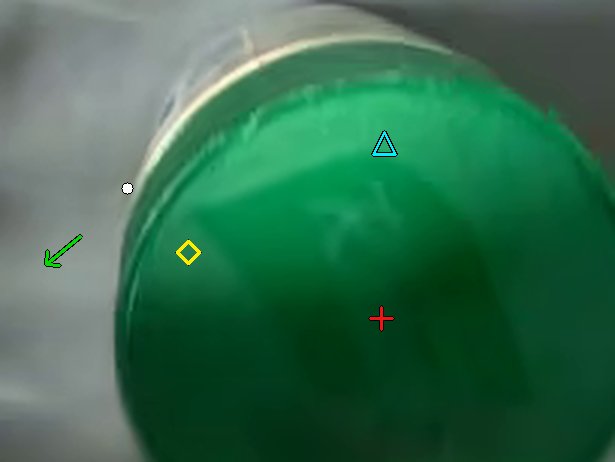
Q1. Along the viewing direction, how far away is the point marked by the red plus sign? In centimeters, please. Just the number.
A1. 11.3

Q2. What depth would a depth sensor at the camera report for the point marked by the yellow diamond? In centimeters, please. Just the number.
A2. 10.9

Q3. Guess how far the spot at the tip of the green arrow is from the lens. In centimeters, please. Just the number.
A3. 19.8

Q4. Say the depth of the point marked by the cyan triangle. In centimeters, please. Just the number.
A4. 10.7

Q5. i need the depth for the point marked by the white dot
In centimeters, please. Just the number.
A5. 19.5

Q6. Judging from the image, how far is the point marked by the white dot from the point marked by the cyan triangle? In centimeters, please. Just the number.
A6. 9.8

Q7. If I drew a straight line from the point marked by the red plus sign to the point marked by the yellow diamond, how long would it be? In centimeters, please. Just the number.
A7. 2.3

